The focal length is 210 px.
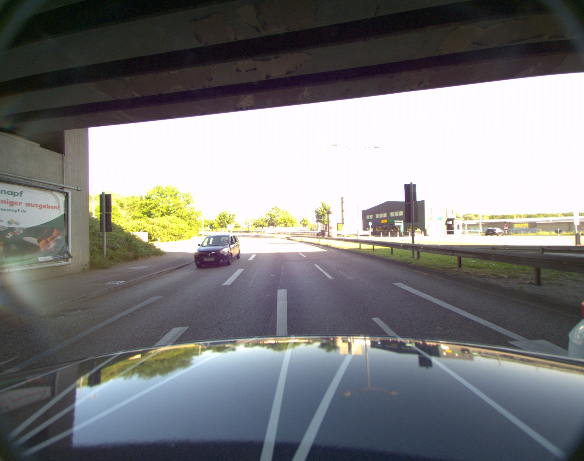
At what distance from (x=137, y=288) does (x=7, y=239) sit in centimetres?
361

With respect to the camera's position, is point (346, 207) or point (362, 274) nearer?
point (362, 274)

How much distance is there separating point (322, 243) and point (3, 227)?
21.6 meters

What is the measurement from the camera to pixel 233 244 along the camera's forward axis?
1120 centimetres

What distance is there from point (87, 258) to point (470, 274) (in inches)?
554

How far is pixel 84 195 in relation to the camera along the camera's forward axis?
27.3ft

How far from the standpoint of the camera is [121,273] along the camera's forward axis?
27.7ft

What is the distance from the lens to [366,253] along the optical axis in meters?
12.4

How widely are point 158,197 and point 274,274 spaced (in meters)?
55.8

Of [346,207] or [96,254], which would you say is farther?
[346,207]

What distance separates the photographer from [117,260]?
10.4 m

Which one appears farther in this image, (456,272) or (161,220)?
(161,220)

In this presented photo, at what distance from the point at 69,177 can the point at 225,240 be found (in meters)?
6.46

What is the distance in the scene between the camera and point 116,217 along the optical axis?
142ft

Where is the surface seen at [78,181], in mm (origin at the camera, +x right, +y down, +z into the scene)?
(-8437, -2026, 8061)

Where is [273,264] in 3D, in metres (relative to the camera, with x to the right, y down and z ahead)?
(-1.05, 1.66, 10.80)

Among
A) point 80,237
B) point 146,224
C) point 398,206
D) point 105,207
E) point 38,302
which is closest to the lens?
point 38,302

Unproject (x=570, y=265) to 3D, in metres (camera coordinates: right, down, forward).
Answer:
(5.29, 0.62, 3.91)

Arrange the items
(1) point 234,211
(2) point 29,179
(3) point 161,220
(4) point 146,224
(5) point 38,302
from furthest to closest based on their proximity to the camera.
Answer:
1. (1) point 234,211
2. (3) point 161,220
3. (4) point 146,224
4. (2) point 29,179
5. (5) point 38,302

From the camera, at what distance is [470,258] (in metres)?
5.91

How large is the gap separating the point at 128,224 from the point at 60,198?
40.2m

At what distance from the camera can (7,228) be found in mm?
6009

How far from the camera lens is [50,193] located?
7.01 m
